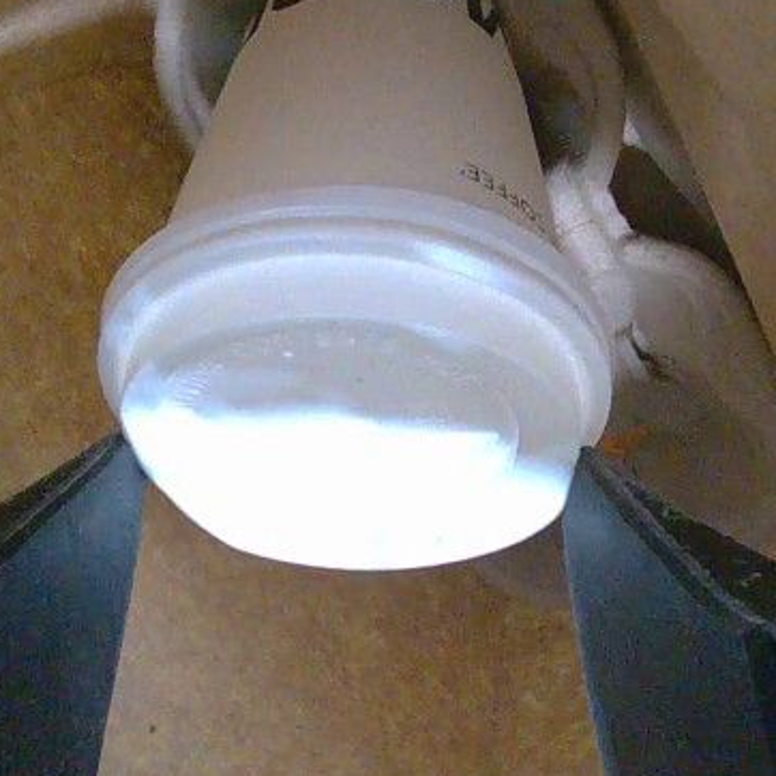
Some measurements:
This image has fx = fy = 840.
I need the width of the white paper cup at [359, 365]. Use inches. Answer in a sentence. A gripper closing on the white paper cup at [359, 365] needs an opening of about 3.2 in.
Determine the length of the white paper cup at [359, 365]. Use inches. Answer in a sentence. Measured end to end, the white paper cup at [359, 365] is approximately 4.5 in.
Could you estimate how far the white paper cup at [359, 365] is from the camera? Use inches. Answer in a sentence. From the lens, the white paper cup at [359, 365] is about 5.0 in away.
